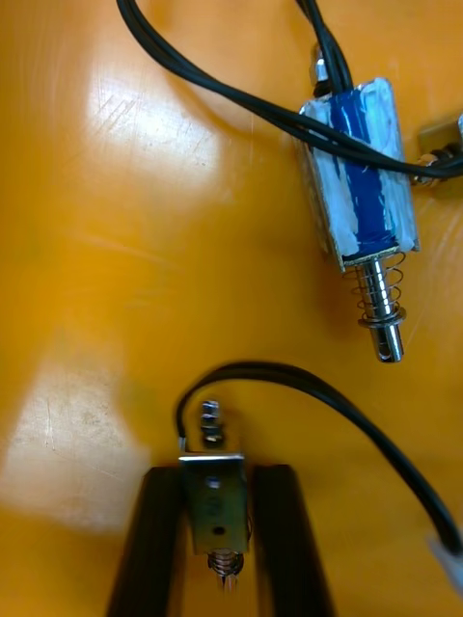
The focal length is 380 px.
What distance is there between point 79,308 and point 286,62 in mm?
69

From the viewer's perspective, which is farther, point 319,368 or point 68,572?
point 68,572

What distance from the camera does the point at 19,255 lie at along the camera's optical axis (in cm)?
8.6

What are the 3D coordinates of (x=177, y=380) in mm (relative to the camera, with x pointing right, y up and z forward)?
(-11, -20, 93)

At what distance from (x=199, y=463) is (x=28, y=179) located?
7.4 cm

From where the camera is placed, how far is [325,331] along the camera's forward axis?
0.088 metres

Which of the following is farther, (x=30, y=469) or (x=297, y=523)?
(x=30, y=469)

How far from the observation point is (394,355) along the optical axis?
7.7cm

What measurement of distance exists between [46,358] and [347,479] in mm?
83

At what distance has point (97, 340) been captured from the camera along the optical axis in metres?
0.091

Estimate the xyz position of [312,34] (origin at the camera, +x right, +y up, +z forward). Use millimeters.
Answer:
(17, 51, 72)

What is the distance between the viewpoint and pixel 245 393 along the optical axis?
0.306 ft

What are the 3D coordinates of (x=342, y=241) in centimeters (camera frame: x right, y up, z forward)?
(2.2, 1.0, 6.8)

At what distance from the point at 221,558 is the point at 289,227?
87mm

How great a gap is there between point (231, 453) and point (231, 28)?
0.090 meters

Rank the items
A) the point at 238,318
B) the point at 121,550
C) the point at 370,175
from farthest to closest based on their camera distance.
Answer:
the point at 121,550 → the point at 238,318 → the point at 370,175

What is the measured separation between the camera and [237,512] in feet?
0.303

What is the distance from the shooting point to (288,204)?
80mm

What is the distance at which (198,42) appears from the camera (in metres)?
0.073

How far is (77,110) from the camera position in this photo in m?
0.077

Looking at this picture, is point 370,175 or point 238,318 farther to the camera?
point 238,318

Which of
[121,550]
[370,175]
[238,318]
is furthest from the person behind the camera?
[121,550]

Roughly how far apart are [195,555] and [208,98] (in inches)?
4.72
